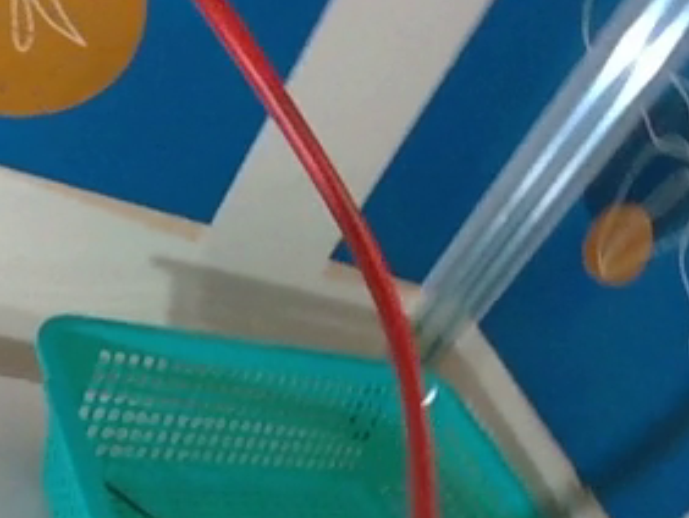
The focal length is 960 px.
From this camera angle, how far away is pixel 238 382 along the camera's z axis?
650mm

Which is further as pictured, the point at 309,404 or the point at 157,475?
the point at 309,404

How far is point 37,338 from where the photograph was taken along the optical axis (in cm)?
53.8

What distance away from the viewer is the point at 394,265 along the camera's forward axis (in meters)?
0.806

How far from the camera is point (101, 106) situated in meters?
0.625

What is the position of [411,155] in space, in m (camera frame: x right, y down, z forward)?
(0.049, -0.076, 0.744)

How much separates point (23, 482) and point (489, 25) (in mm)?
442

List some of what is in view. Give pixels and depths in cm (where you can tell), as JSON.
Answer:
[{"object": "teal basket", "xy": [216, 433], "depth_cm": 66.4}, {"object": "red cable", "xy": [343, 221]}]

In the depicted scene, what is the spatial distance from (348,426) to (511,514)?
0.450 feet

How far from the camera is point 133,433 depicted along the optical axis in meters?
0.624

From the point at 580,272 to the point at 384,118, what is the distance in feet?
0.626

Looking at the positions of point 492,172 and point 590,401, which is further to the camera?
point 492,172

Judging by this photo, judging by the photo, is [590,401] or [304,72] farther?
[590,401]

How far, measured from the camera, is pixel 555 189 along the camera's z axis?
2.552 feet

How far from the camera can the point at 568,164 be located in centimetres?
76.9

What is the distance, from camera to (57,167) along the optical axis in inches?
25.13

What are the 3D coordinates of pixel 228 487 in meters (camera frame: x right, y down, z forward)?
(-0.083, 0.164, 0.672)

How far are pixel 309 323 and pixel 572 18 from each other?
0.307 m
